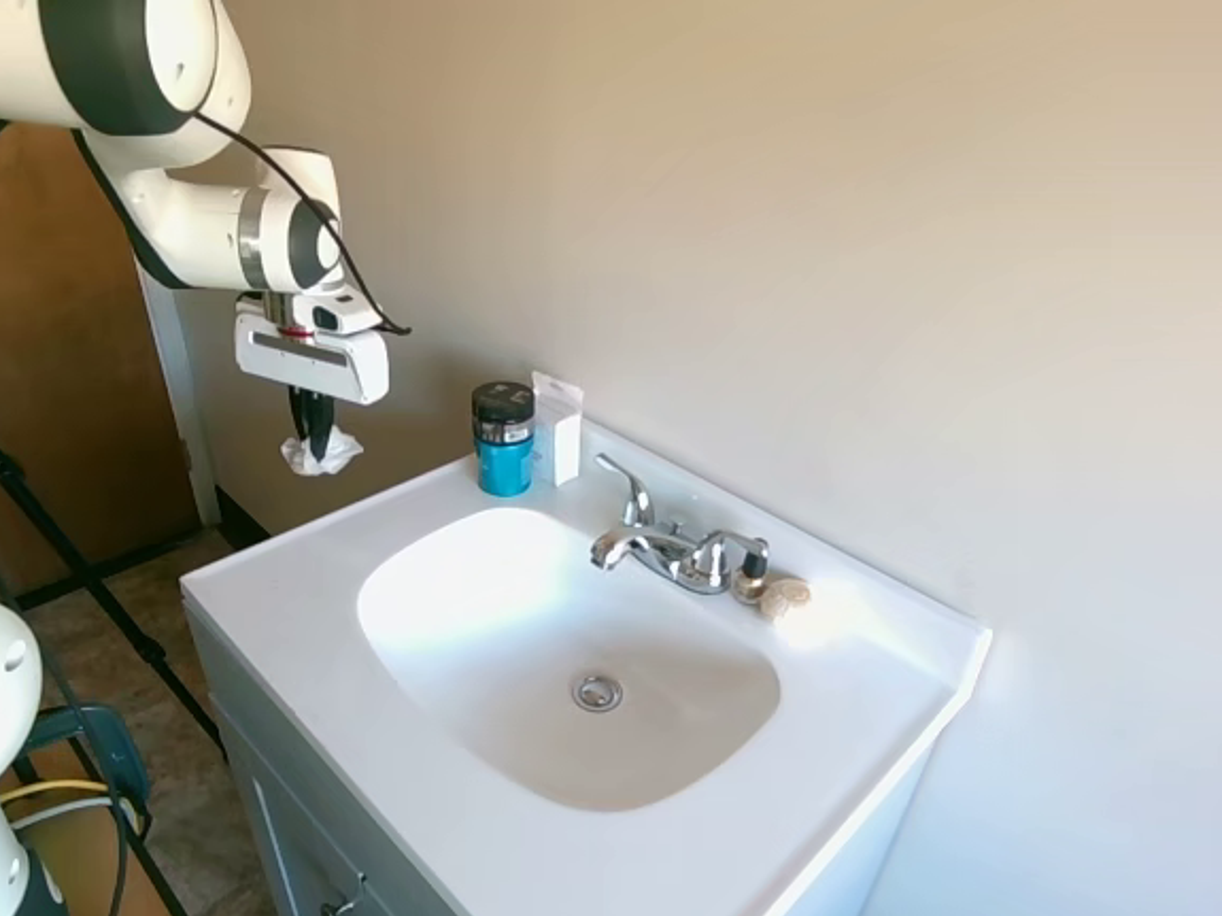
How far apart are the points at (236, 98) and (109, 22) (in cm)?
21.7
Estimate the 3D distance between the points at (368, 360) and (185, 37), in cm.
50.7
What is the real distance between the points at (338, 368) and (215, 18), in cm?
51.1
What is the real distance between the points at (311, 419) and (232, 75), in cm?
45.7
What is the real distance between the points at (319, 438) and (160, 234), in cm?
29.3
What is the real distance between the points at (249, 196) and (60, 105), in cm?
38.7
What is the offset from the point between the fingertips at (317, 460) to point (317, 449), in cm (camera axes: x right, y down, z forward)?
0.6, -1.1, -2.0
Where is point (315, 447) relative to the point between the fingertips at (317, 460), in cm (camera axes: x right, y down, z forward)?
0.4, -1.4, -2.3
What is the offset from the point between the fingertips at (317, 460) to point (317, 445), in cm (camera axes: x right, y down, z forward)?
0.7, -1.6, -2.4
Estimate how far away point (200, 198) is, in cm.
76.1
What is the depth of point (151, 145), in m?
0.571
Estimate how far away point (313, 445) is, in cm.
97.9
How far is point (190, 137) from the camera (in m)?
0.565
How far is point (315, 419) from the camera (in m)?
0.961
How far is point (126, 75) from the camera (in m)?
0.378
